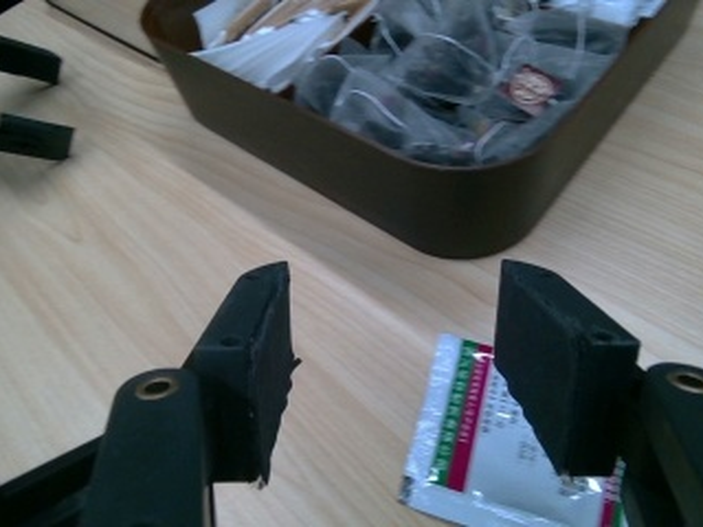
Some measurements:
Estimate the distance between the camera and the box @ [407, 198]. Measure in cm. Reply in plain English.
=> The z-distance from the camera to the box @ [407, 198] is 20.0 cm.
Estimate the distance between the camera and the packet @ [488, 446]. Measure in cm. Reply in plain English.
=> The z-distance from the camera to the packet @ [488, 446] is 17.9 cm.
Estimate the distance between the camera and the surface at [480, 49]. Measure in cm. Reply in plain English.
=> The z-distance from the camera to the surface at [480, 49] is 21.7 cm.
Estimate the distance between the camera and the surface at [473, 462]. Measure in cm. Reply in plain English.
=> The z-distance from the camera to the surface at [473, 462] is 17.8 cm.
